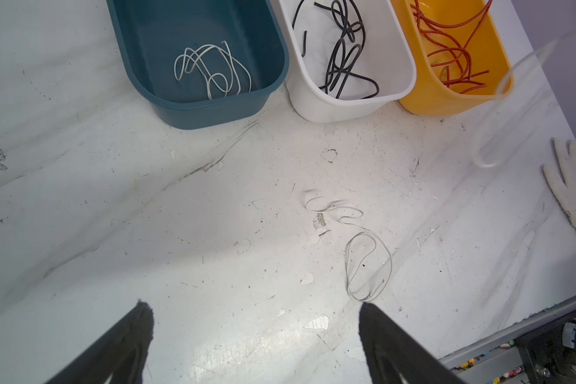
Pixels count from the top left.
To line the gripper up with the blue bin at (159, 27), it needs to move 123 millimeters left.
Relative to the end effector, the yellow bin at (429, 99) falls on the right.
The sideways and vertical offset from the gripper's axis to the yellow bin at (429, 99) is 245 millimeters right and 58 millimeters up.
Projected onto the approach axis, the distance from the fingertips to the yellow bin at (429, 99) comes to 265 millimeters.
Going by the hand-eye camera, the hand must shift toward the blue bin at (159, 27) up.
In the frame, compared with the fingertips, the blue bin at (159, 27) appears higher.
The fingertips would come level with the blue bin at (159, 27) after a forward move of 279 millimeters.
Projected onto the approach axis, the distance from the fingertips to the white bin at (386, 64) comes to 287 millimeters.
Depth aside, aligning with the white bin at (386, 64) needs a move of 184 millimeters right and 100 millimeters up.
